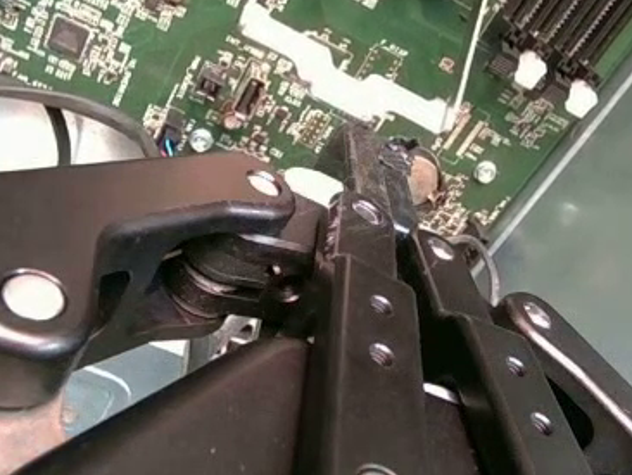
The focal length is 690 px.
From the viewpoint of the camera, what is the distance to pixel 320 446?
0.221 ft

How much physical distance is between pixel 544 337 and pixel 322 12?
0.14 metres

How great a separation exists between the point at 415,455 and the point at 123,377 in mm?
127

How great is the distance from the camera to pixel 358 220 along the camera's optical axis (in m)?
0.12

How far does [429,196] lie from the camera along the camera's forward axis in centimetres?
24.3

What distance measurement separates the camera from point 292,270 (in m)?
0.12

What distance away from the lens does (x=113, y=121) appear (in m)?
0.22

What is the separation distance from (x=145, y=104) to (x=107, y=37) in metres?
0.03

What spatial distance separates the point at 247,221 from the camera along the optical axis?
10.6 centimetres

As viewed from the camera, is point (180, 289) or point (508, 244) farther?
point (508, 244)

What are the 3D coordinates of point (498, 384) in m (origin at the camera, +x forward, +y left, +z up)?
(0.089, -0.024, -0.019)

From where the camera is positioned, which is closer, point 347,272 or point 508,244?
point 347,272

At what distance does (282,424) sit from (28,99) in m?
0.18

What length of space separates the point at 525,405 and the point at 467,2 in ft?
0.51

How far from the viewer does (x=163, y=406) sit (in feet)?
0.23

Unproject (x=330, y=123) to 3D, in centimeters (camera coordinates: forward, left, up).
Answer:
(23.2, -0.5, 3.9)

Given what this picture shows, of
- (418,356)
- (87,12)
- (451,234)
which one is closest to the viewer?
(418,356)

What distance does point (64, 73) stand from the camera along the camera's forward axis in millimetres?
218

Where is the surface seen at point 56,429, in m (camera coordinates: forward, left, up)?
(0.069, 0.026, -0.019)

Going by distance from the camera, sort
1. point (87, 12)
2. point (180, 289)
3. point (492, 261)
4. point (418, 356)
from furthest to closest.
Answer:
point (492, 261), point (87, 12), point (180, 289), point (418, 356)

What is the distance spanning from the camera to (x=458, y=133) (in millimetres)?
236

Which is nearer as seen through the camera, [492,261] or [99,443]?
[99,443]
